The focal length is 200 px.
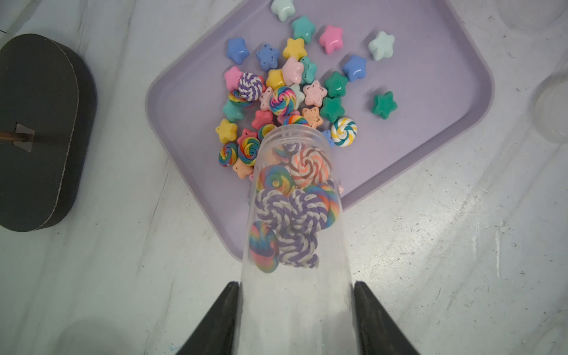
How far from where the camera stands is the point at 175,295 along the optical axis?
239mm

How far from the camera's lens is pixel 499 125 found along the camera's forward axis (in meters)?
0.194

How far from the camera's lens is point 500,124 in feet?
0.636

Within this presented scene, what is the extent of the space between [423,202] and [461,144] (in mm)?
64

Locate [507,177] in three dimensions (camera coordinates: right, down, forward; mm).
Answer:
(211, -1, 197)

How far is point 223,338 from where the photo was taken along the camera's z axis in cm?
6.8

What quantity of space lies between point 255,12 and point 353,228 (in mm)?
231

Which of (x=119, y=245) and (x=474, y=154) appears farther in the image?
(x=119, y=245)

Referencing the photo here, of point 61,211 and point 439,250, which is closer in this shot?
point 439,250

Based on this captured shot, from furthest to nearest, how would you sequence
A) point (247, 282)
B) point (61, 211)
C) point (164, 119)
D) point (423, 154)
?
point (61, 211) → point (164, 119) → point (423, 154) → point (247, 282)

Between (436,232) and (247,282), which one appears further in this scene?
(436,232)

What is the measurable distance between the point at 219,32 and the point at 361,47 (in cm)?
14.4

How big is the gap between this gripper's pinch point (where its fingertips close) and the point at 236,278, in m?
0.160

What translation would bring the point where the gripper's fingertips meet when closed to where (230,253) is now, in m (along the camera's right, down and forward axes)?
(-0.068, 0.026, 0.119)

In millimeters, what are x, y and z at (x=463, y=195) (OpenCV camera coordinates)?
(171, 17, 202)

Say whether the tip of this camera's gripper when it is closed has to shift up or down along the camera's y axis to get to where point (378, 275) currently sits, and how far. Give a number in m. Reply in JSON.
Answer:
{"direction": "down", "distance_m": 0.048}

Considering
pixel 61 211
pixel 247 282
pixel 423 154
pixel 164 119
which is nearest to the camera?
pixel 247 282

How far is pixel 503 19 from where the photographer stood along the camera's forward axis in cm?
18.6

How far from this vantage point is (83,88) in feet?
0.712

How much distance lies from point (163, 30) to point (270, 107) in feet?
0.483

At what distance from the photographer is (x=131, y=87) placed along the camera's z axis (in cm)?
22.2

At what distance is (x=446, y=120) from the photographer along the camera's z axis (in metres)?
0.196

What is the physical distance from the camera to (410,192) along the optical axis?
206 millimetres

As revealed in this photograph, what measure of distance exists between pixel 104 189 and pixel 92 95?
0.329ft

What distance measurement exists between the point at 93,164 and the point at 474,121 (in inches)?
16.15

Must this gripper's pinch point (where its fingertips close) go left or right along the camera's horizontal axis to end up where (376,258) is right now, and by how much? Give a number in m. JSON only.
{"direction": "right", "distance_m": 0.088}

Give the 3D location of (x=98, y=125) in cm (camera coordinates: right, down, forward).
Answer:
(-22.6, -5.7, 23.0)
